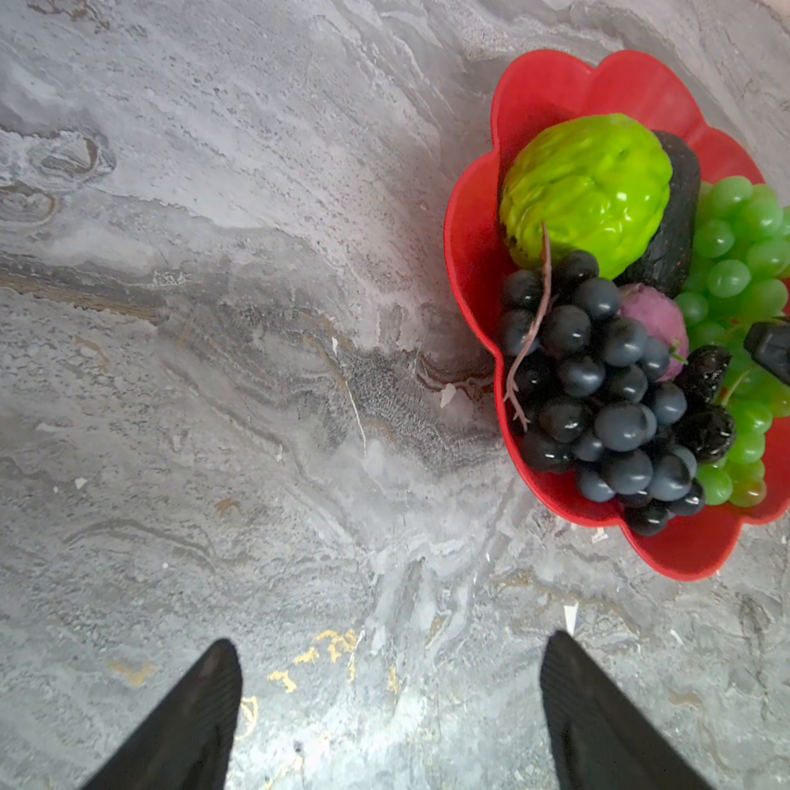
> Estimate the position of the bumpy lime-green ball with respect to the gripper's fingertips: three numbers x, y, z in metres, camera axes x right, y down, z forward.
(0.086, -0.143, 0.095)
